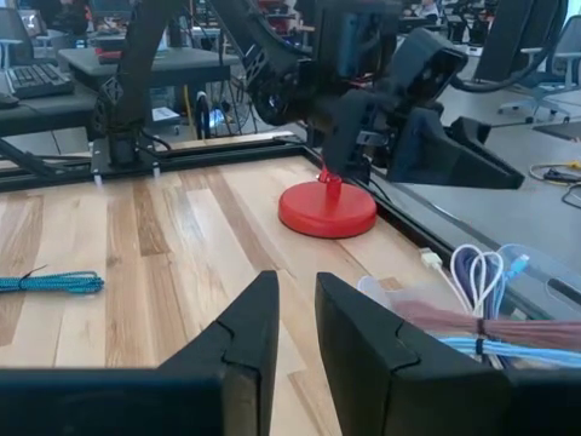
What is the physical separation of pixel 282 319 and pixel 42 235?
0.371 metres

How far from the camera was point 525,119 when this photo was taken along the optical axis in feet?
13.836

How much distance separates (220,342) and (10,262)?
20.87 inches

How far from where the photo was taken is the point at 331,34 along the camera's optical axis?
1.133ft

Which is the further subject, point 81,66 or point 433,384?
point 81,66

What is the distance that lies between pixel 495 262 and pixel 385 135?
17.2 cm

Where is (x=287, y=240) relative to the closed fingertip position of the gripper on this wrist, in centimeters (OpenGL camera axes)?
(-0.7, -1.2, -43.2)

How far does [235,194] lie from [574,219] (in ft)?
8.108

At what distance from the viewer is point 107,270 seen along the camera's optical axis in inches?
18.22

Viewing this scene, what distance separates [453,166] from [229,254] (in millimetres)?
304

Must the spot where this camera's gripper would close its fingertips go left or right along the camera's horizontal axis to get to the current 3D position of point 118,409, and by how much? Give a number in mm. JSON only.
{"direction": "left", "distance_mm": 17}

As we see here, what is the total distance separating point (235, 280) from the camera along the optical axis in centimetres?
46.1

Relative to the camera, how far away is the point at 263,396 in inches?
2.54

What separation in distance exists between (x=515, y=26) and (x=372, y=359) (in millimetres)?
5967

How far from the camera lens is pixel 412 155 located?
30.5 centimetres

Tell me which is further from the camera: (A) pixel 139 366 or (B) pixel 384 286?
(B) pixel 384 286

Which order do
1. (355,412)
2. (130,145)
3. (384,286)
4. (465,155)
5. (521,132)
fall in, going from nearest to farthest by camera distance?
(355,412)
(465,155)
(384,286)
(130,145)
(521,132)

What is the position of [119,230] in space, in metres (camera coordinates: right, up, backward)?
(-0.247, -0.018, -0.546)

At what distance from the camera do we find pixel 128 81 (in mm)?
621

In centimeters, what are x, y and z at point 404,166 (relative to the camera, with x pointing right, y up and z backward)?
(8.7, 3.9, -30.8)

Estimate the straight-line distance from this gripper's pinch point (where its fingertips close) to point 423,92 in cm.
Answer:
24.9

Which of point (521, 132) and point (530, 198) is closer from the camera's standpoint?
point (530, 198)

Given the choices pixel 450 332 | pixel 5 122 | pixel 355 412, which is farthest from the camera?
pixel 5 122

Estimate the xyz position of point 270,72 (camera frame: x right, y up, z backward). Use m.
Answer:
(-0.021, 0.145, -0.388)

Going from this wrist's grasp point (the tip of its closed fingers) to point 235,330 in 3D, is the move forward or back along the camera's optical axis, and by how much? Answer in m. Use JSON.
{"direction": "back", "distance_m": 0.039}

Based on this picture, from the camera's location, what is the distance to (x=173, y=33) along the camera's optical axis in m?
1.366

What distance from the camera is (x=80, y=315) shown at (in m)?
0.395
